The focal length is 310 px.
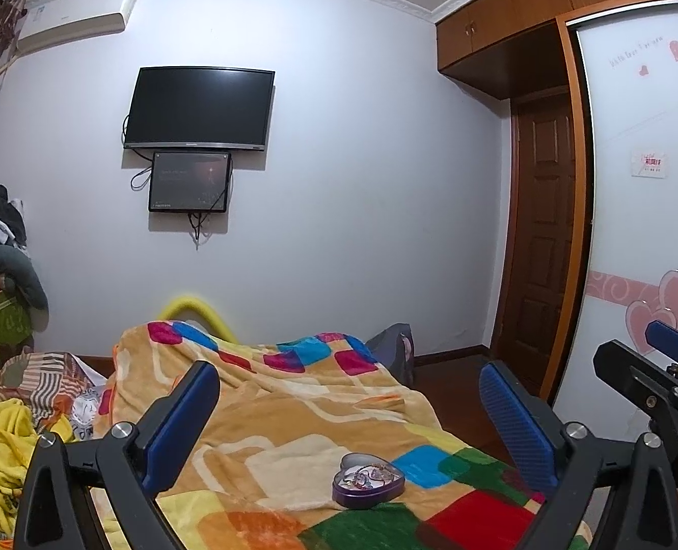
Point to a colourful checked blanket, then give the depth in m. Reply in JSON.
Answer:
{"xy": [298, 426], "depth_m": 0.511}

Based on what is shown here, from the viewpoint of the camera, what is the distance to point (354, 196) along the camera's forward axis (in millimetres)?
1707

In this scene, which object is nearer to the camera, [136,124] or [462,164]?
[136,124]

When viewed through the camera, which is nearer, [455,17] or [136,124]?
[136,124]

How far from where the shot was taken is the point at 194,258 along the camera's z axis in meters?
1.469

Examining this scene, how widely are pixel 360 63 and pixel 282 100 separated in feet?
1.814

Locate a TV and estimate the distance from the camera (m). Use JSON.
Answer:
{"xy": [199, 110], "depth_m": 1.262}

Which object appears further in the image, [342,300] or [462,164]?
[462,164]

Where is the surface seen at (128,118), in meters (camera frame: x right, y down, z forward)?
(-1.042, -0.763, 1.137)

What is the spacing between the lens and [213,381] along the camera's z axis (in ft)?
0.363

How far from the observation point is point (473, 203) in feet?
6.664

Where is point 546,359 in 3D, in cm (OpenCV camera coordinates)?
(138.4, 56.8, 170.6)

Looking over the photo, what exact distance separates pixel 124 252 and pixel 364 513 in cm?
156.3

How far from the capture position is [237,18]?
125.8 centimetres

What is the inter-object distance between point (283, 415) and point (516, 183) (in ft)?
7.270

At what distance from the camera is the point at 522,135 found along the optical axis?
1849 millimetres

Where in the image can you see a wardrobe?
[665, 202]

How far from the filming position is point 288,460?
1.439 ft

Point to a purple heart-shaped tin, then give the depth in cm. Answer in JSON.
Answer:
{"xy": [368, 480], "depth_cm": 37.8}

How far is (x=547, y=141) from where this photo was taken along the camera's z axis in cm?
165.2

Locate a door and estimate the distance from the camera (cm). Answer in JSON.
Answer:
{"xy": [543, 253], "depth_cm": 177.7}

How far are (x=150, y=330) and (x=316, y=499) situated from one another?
0.635 meters
